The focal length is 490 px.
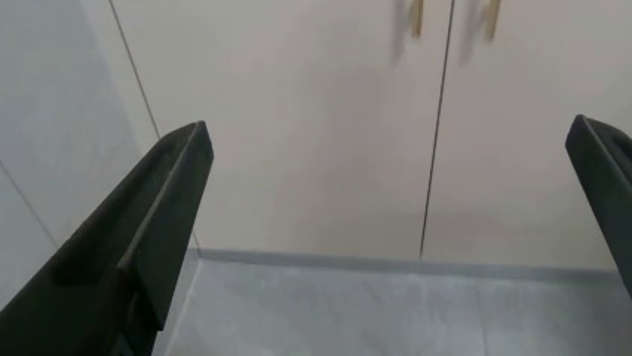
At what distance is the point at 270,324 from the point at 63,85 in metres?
0.53

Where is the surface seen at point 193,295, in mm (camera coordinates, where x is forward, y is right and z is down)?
(935, -228, 221)

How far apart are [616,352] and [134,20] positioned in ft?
2.90

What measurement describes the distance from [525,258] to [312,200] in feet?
1.21

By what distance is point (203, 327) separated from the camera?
0.89m

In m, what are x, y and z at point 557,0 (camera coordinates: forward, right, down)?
(0.469, 0.248, -0.183)

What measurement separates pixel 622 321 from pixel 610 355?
70 mm

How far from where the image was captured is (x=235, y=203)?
774 millimetres

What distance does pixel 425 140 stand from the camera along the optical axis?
0.63m

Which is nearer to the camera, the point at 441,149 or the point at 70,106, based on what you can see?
the point at 70,106

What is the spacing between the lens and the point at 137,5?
1.807ft

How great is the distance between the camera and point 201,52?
58.2 cm

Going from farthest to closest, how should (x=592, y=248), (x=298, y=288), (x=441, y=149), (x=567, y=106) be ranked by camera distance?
(x=298, y=288)
(x=592, y=248)
(x=441, y=149)
(x=567, y=106)

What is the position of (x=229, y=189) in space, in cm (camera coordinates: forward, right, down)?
(75.0, -13.1, 1.6)

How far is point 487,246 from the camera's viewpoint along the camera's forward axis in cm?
76.6

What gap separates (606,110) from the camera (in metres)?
0.55

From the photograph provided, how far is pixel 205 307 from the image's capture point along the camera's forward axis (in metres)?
0.92

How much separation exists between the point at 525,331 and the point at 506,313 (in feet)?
0.14

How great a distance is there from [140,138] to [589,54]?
591 mm

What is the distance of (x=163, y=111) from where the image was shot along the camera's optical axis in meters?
0.66

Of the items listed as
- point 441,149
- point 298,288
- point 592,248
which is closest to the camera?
point 441,149

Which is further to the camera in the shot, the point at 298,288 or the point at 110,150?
the point at 298,288

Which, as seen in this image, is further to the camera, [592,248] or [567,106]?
[592,248]
